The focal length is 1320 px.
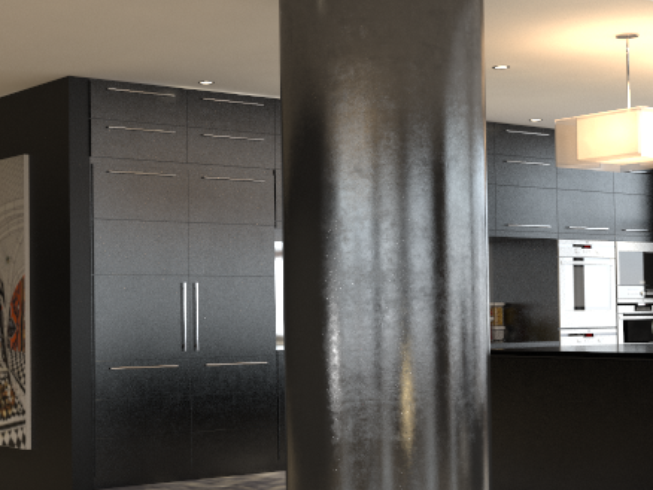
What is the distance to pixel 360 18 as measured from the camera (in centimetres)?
557

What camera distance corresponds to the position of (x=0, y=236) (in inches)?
333

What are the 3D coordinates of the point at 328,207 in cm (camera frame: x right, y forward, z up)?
(1, 558, 16)

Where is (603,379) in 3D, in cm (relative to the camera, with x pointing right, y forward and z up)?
(133, 654, -65)

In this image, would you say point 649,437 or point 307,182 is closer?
point 307,182

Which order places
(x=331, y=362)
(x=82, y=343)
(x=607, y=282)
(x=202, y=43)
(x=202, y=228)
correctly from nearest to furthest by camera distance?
(x=331, y=362), (x=202, y=43), (x=82, y=343), (x=202, y=228), (x=607, y=282)

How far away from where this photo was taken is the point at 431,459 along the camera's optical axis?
216 inches

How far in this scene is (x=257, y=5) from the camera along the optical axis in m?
6.26

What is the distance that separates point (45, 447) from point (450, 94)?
12.5ft

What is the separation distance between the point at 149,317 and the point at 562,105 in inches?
135

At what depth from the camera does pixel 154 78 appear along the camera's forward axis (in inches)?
318

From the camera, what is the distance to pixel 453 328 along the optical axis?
18.2 feet

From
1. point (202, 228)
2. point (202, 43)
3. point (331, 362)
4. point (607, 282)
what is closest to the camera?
point (331, 362)

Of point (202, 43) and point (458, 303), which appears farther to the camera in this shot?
point (202, 43)

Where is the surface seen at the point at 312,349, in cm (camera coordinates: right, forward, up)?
(-6, 559, -44)

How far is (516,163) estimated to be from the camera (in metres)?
10.4

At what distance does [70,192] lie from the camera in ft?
25.7

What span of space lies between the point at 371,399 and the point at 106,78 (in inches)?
134

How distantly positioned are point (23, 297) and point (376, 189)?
346 cm

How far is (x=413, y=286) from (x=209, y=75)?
2.99 m

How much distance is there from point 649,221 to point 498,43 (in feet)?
15.1

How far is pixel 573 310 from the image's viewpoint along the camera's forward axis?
35.4ft

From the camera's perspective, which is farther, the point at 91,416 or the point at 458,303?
the point at 91,416
